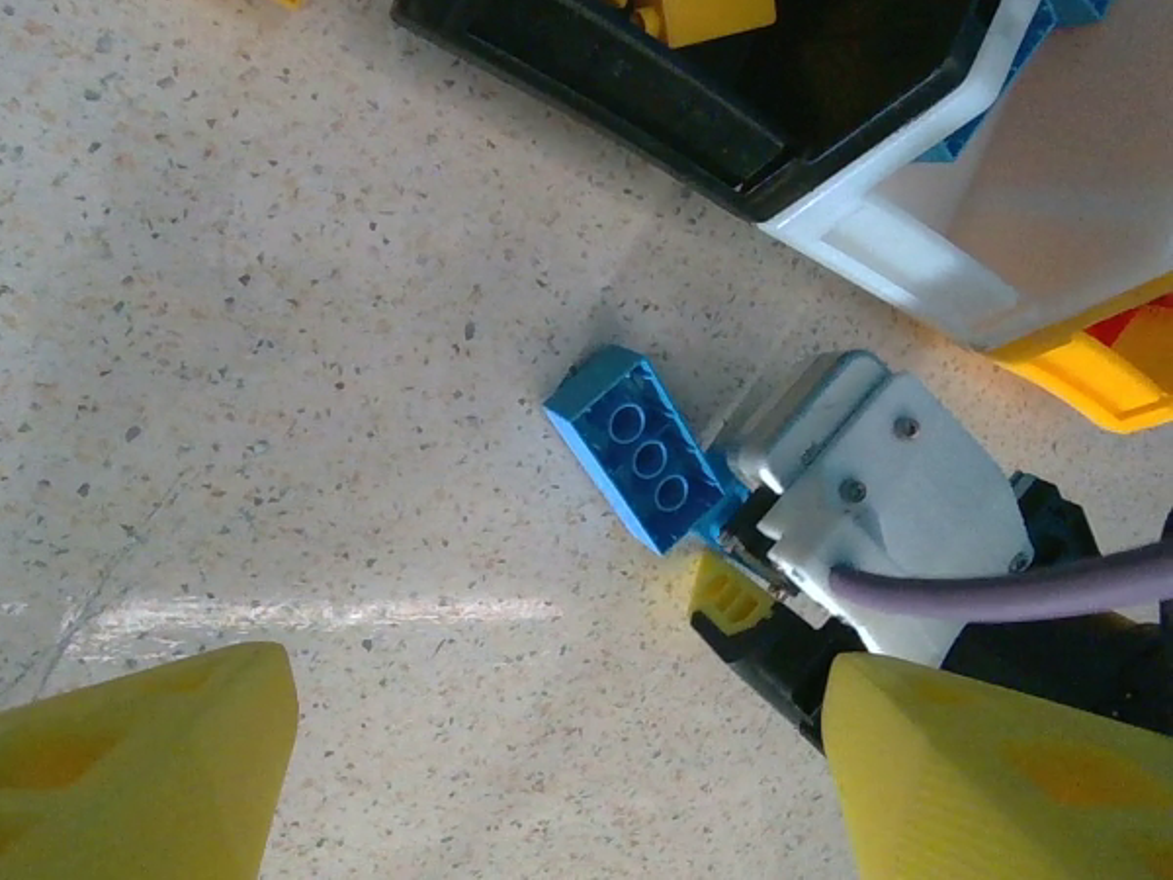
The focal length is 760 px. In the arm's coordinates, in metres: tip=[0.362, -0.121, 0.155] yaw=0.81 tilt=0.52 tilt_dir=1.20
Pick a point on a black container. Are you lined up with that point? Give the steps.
Black container: at (753, 116)
Where the gripper would land: (326, 405)
Offset right in the image ≈ 0.107 m
Offset up in the image ≈ 0.077 m
Image right, in the arm's axes = (cos(yaw), sin(yaw)) = (cos(0.81), sin(0.81)) = (0.689, 0.724)
Image up, in the arm's axes = (-sin(yaw), cos(yaw)) = (-0.724, 0.689)
Move = offset right × image right + offset up × image up = 0.107 × (0.689, 0.724) + 0.077 × (-0.724, 0.689) = (0.018, 0.131) m
New position = tip + move = (0.362, -0.121) + (0.018, 0.131) = (0.380, 0.010) m
Distance to move = √(0.018² + 0.131²) = 0.132 m
Lined up (within 0.02 m)? 0.132 ≥ 0.02, so no
